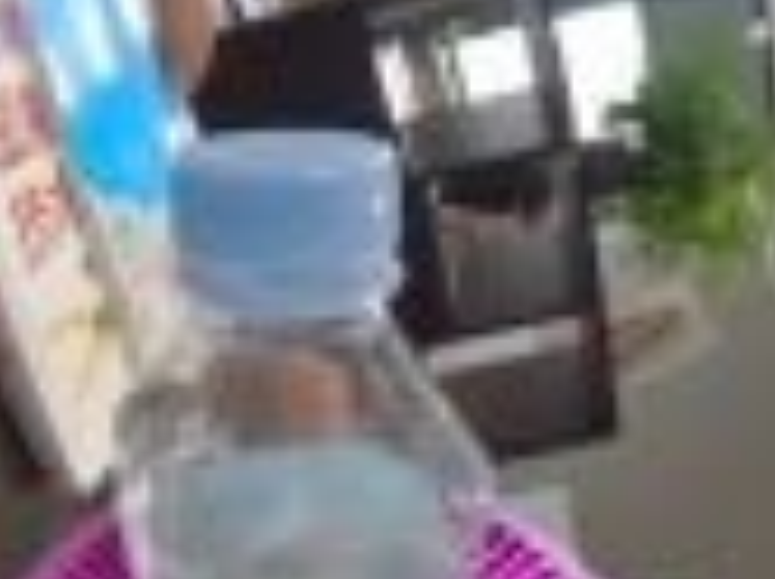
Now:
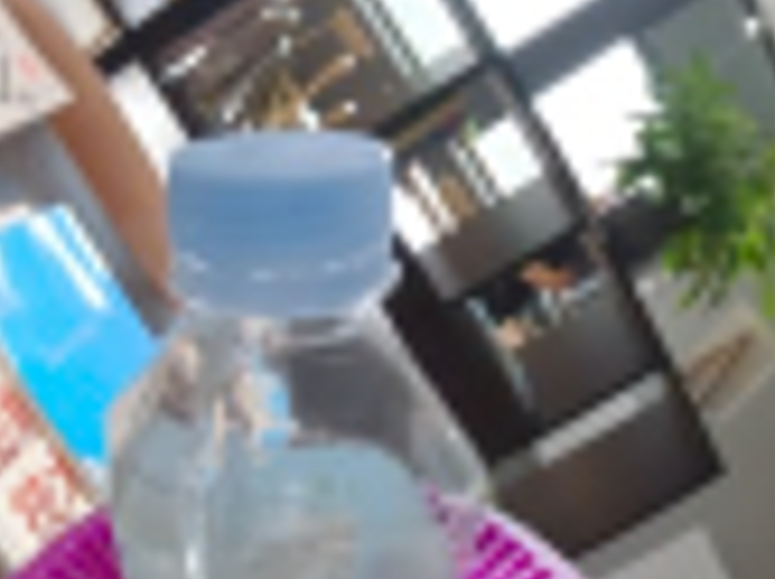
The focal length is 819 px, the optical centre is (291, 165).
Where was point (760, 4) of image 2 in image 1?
[772, 16]
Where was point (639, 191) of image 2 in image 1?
[619, 135]
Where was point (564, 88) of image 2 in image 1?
[560, 25]
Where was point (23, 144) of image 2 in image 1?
out of view
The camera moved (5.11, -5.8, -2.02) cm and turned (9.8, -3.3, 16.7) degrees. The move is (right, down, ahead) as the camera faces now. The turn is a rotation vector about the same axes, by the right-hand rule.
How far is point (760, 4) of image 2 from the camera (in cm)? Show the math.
In image 1: (772, 16)
Lens distortion: too large to triangulate
Depth: about 544.9 cm
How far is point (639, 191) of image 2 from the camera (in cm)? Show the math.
In image 1: (619, 135)
Lens distortion: too large to triangulate
Depth: about 169.4 cm
